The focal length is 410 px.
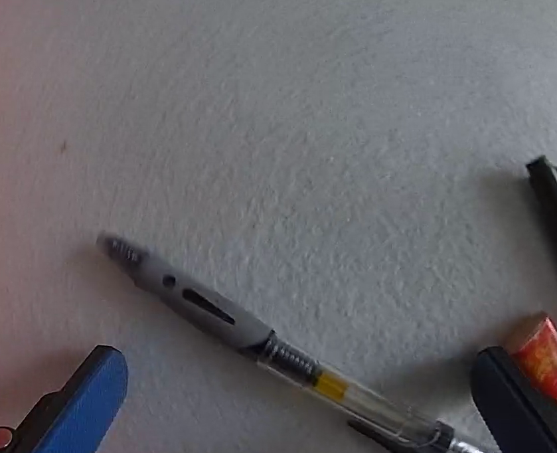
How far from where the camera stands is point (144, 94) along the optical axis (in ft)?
0.314

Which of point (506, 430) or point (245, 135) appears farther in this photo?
point (245, 135)

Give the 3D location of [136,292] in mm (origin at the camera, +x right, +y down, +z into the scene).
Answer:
(-33, 15, 90)

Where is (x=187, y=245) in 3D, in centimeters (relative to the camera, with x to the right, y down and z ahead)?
(-2.0, 0.4, 9.0)

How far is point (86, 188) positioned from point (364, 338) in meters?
0.075

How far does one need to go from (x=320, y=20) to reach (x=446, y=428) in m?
0.107

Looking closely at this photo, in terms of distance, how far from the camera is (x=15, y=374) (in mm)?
87

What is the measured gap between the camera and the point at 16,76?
98 mm

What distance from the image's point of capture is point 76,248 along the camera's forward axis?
3.58 inches

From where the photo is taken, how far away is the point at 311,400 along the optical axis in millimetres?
85

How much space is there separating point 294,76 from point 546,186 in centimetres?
7.0

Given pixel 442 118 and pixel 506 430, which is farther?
pixel 442 118

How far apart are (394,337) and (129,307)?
0.061m

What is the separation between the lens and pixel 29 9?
0.335ft

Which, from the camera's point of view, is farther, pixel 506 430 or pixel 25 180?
pixel 25 180

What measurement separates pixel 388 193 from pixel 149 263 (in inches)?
2.22

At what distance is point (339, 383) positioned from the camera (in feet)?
0.273

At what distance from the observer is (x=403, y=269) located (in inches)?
3.48

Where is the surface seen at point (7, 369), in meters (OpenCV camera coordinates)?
(-0.073, 0.038, 0.087)

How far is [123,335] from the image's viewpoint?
0.289 ft

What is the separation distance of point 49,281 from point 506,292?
0.113 metres
